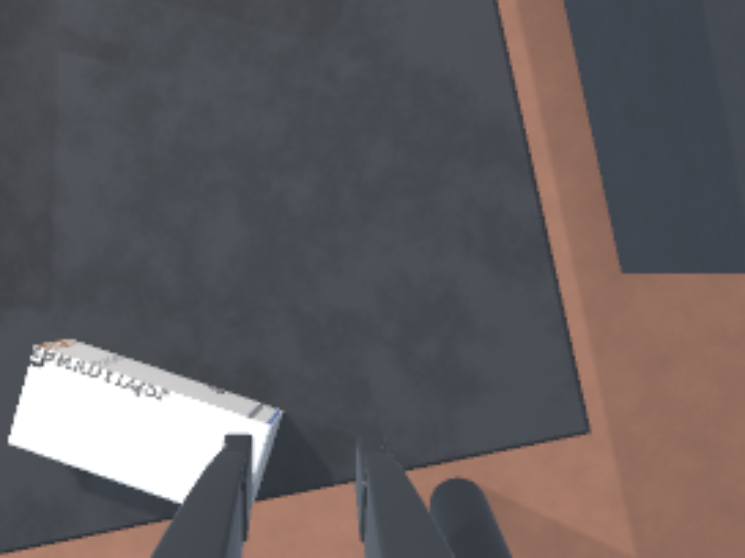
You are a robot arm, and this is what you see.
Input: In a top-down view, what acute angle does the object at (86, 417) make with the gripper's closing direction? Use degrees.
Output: 17
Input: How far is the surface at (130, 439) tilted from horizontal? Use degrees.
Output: 0
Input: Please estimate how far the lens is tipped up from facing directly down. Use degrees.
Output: 1
